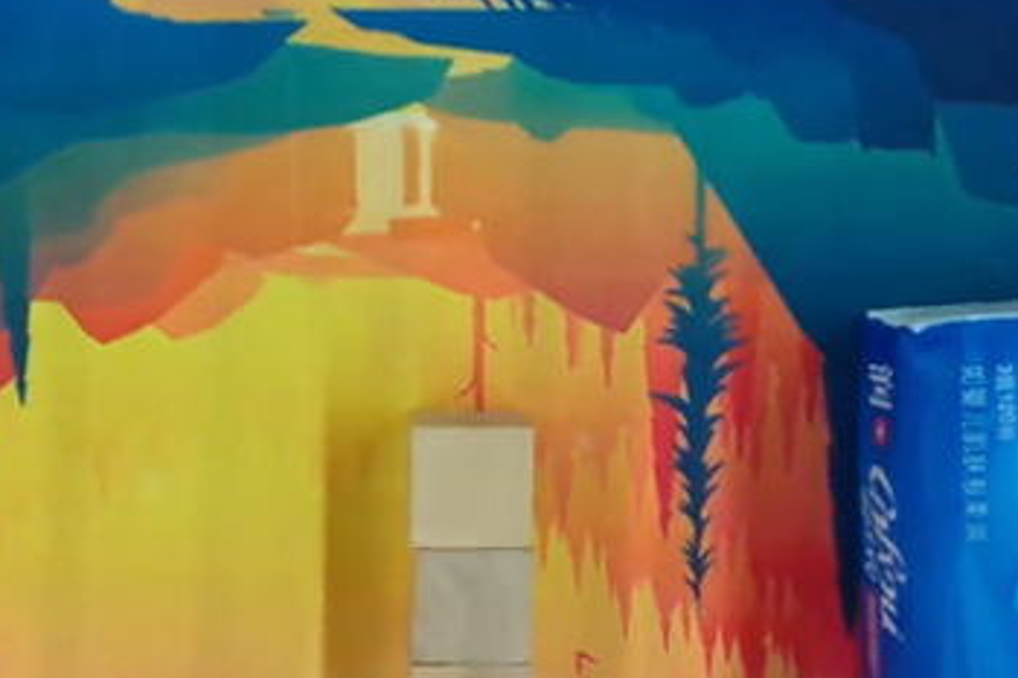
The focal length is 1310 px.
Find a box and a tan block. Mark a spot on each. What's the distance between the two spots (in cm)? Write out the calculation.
Box: pixel (996, 405), depth ~ 30.3 cm
Tan block: pixel (472, 446), depth ~ 31.2 cm
Offset in the image plane ~ 12.0 cm
Depth offset = 31.2 - 30.3 = 0.9 cm
Straight-line distance = sqrt(offset in the image plane**2 + depth offset**2) = sqrt(12.0**2 + 0.9**2) = 12.0 cm
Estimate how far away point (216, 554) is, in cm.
34.0
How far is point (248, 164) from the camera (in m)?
0.327
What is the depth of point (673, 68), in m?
0.331
